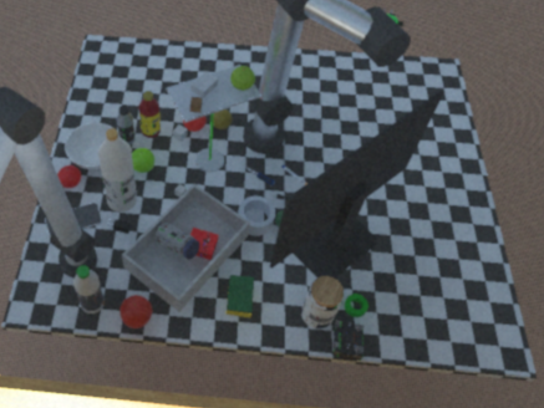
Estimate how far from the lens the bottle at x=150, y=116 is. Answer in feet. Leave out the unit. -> 5.9
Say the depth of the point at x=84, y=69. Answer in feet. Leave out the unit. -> 6.6
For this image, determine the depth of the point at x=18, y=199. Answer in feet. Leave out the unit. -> 8.2
